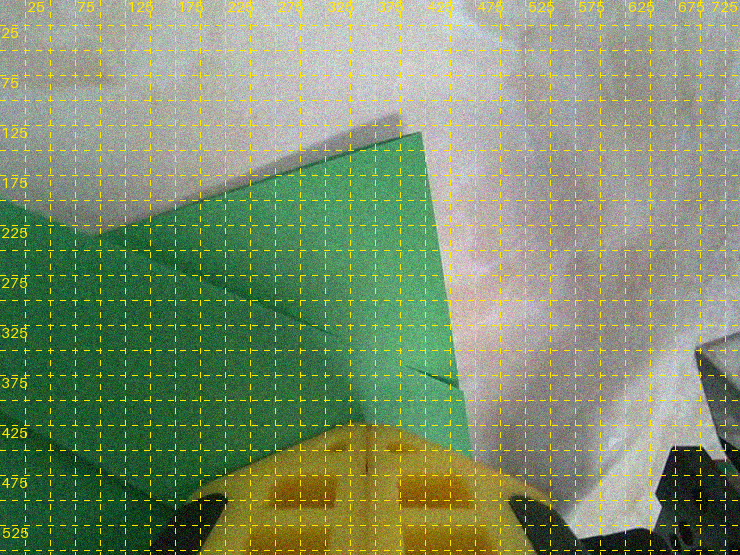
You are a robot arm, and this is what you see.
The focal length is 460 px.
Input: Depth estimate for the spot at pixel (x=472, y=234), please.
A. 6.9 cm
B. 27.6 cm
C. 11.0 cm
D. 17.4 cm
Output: C
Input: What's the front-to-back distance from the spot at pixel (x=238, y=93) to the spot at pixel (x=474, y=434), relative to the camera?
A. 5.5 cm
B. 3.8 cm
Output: A
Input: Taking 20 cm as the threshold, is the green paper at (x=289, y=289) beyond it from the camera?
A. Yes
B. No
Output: B
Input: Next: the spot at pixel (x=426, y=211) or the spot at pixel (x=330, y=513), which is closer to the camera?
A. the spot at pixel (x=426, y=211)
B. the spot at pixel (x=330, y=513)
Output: B
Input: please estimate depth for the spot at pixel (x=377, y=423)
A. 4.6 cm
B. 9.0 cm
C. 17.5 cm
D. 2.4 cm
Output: B
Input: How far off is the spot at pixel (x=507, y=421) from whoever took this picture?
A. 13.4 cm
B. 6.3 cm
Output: A
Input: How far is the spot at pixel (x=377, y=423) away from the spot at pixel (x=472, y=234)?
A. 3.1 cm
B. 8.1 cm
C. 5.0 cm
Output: C
